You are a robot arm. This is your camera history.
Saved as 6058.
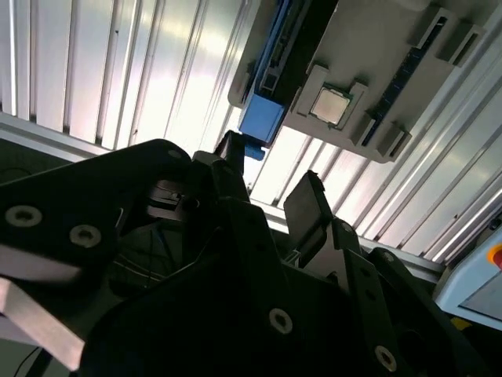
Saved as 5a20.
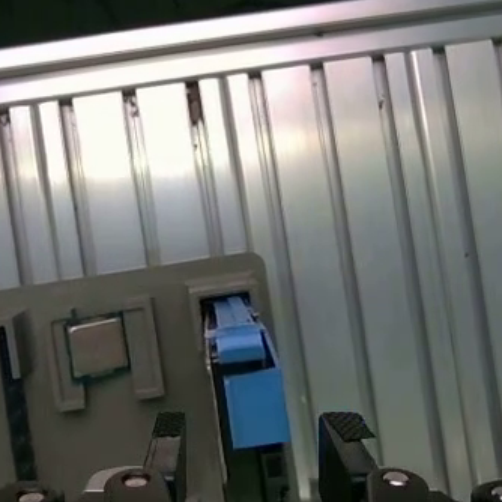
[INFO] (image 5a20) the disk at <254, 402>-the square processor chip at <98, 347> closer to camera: disk
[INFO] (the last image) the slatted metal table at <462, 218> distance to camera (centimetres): 38.3
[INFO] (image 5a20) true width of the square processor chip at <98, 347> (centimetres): 3.2
